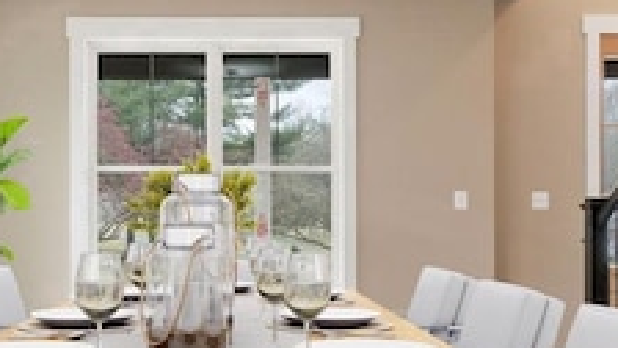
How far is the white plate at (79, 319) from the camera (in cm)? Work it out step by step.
Opposite edges: (31, 317), (137, 317)
Physical span ≈ 26.8 cm
Span in pixels = 137 − 31 = 106 px
Focal length ≈ 910 px
Depth = focal length × physical span ÷ span in pixels = 910 × 26.8 ÷ 106 = 230.1 cm
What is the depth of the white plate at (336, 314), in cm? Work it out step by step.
Opposite edges: (281, 316), (379, 316)
Physical span ≈ 23.6 cm
Span in pixels = 379 − 281 = 98 px
Depth = focal length × physical span ÷ span in pixels = 910 × 23.6 ÷ 98 = 219.1 cm
